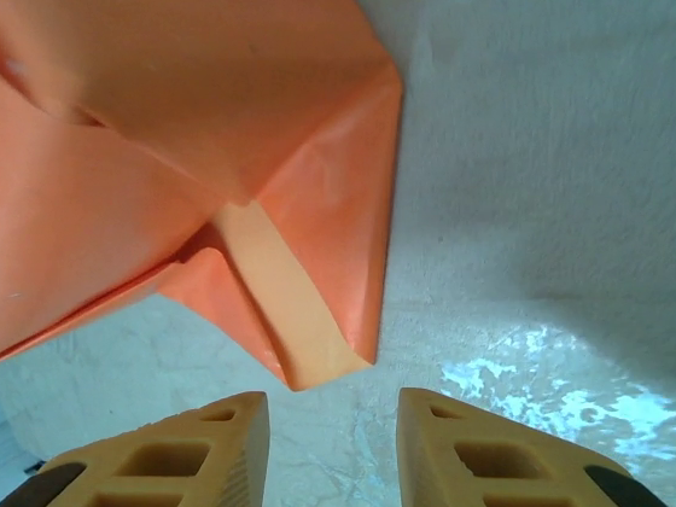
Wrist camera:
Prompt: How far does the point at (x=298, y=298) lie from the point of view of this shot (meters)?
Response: 0.151 meters

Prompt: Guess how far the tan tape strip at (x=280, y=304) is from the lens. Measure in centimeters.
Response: 15.8 centimeters

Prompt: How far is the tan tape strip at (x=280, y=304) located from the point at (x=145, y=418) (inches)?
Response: 6.7 inches

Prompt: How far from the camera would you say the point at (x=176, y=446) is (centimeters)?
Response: 7.3 centimeters

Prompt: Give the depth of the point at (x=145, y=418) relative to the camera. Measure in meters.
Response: 0.275 meters

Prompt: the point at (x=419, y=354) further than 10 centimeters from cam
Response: yes

